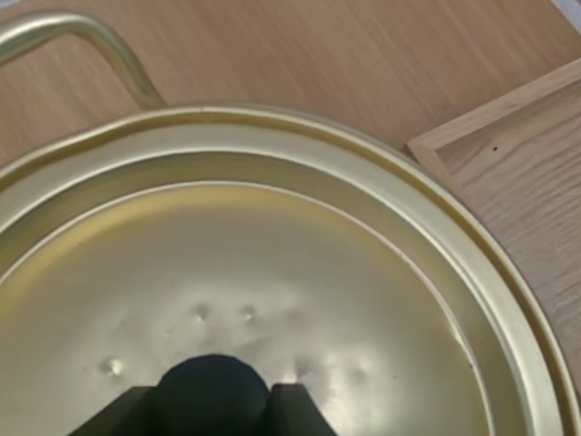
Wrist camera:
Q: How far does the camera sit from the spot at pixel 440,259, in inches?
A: 6.0
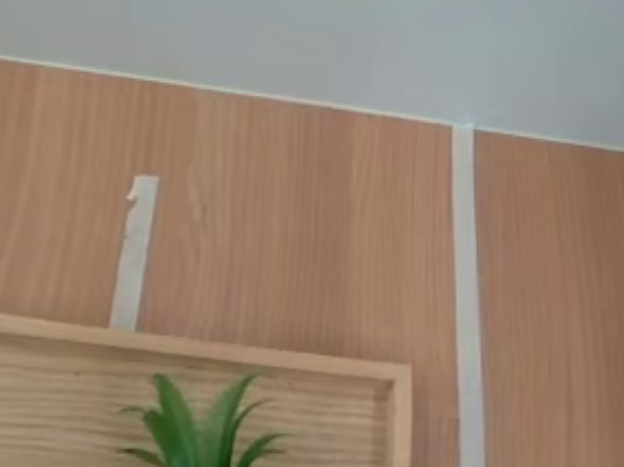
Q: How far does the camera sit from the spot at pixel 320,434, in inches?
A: 14.8
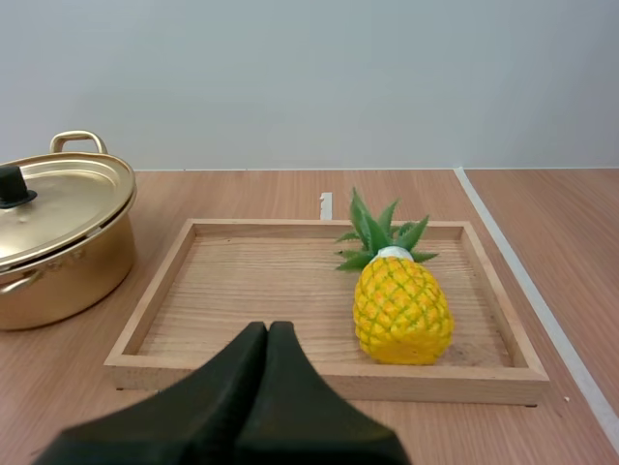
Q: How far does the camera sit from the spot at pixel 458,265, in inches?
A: 12.2
